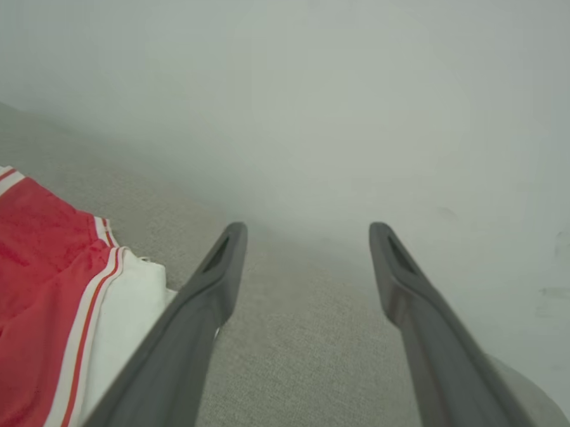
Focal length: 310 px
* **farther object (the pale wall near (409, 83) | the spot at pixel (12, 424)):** The pale wall near (409, 83)
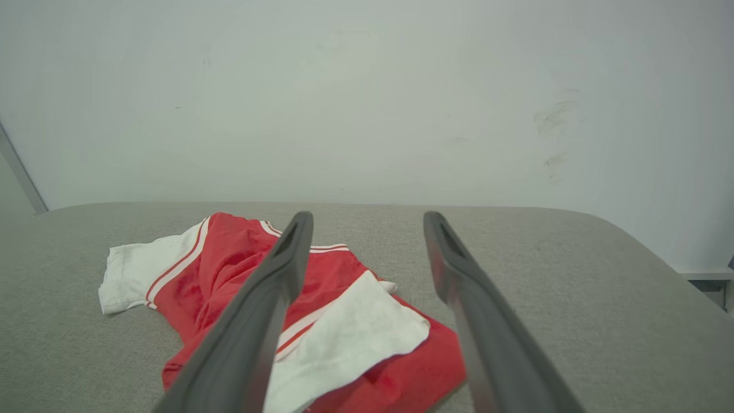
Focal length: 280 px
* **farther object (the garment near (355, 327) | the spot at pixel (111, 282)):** The spot at pixel (111, 282)
